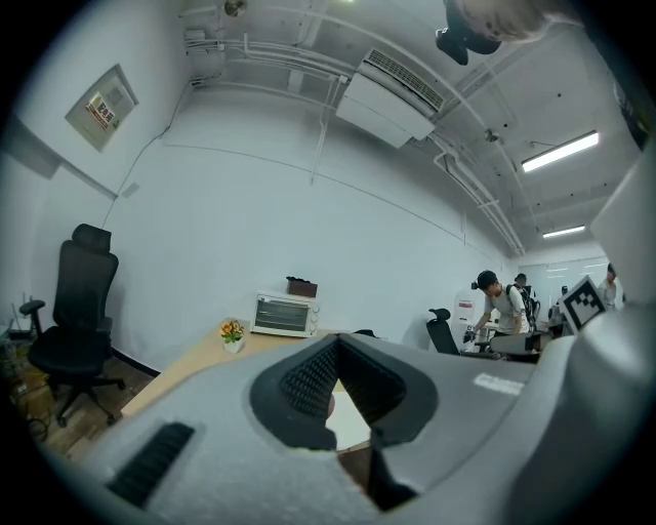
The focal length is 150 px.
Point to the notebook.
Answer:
(349, 425)

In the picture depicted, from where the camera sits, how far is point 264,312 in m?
0.866

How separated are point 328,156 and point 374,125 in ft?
2.065

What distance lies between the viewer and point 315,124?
4.585ft

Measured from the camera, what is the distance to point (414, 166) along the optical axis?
1.845 m

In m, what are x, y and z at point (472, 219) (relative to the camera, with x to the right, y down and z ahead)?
(2.642, -0.758, 2.294)

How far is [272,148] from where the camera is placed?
122.5cm

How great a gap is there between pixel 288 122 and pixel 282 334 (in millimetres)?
1985

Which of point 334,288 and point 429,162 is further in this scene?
point 429,162

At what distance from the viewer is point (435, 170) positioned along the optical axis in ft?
6.652

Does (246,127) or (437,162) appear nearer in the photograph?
(246,127)

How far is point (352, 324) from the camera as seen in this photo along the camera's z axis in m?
1.314

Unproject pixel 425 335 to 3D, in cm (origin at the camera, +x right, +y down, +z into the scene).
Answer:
(113.8, 92.5, 160.6)

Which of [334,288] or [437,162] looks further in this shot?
[437,162]

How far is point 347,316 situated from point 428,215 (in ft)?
5.390

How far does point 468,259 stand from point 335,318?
8.028ft

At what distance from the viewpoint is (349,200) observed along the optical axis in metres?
1.427

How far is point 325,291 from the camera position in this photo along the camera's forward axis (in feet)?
4.153
